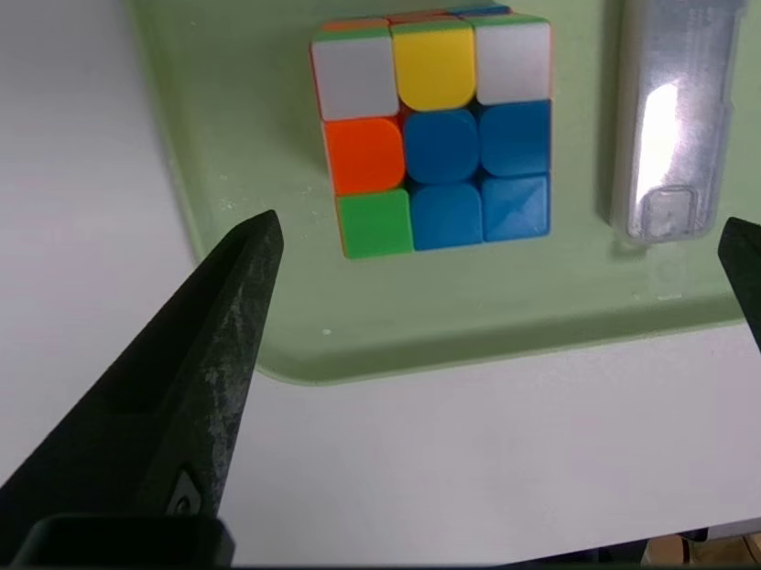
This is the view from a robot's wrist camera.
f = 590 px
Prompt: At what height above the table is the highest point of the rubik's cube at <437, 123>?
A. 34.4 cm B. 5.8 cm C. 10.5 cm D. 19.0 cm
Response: B

